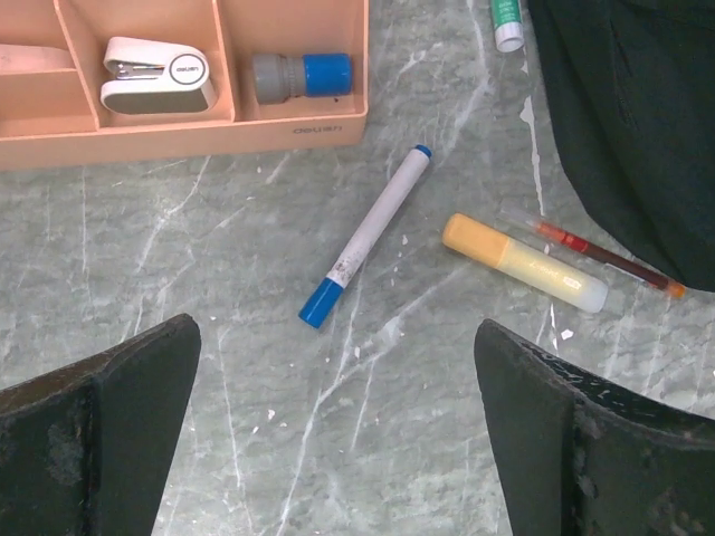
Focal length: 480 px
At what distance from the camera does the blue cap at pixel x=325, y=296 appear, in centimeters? I'd say 30.8 cm.
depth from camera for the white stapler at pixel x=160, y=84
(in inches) It's roughly 11.1 in from the lens.
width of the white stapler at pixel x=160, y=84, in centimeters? I'd put it at 4.1 cm.
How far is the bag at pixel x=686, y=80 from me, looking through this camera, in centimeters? The camera is 33.6 cm from the bag at pixel x=686, y=80.
